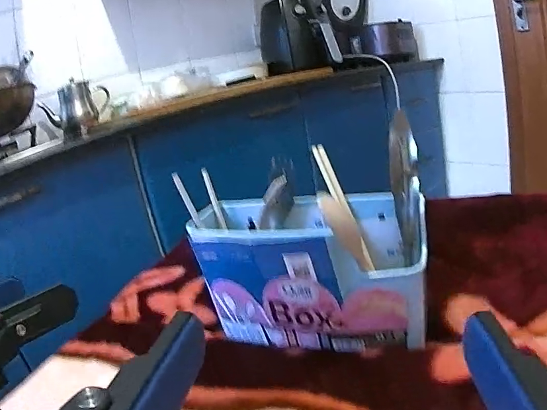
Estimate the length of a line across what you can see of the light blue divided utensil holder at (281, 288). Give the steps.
True size ≈ 12.9 cm
Edge pixels: (304, 196), (312, 348)
Size in pixels = sqrt((312 - 304)^2 + (348 - 196)^2) = 152 px
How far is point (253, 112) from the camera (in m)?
0.94
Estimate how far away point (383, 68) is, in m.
1.26
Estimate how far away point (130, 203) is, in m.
0.74
